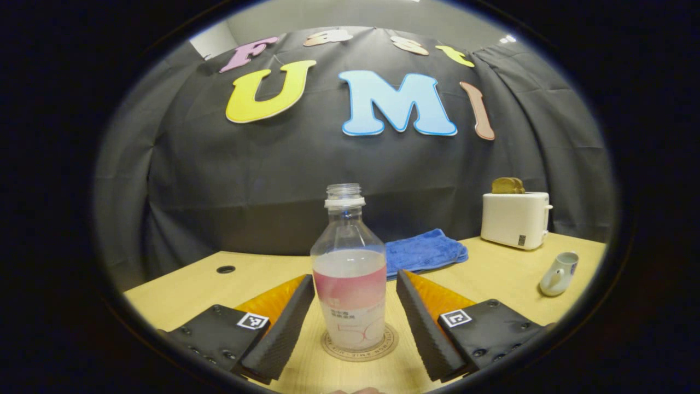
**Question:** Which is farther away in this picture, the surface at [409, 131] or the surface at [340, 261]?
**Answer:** surface at [409, 131]

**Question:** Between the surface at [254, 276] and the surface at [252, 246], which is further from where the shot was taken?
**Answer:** surface at [252, 246]

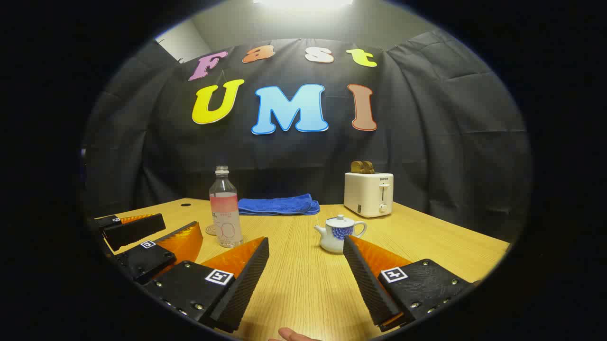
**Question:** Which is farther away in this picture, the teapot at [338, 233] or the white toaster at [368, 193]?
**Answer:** white toaster

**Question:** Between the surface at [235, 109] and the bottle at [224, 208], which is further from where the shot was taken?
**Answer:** surface at [235, 109]

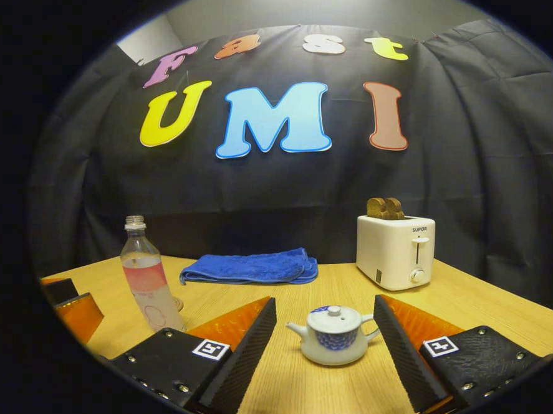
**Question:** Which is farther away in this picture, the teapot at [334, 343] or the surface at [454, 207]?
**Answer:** surface at [454, 207]

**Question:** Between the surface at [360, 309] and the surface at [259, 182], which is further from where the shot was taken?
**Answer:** surface at [259, 182]

